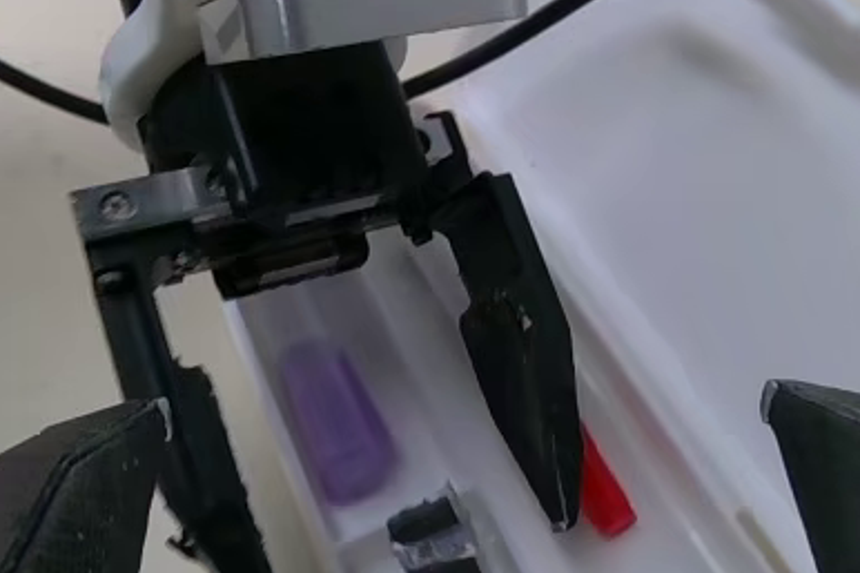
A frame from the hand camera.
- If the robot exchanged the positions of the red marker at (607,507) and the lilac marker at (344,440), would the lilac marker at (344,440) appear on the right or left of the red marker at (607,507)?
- Right
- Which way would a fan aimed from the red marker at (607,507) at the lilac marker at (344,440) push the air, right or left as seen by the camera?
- Left
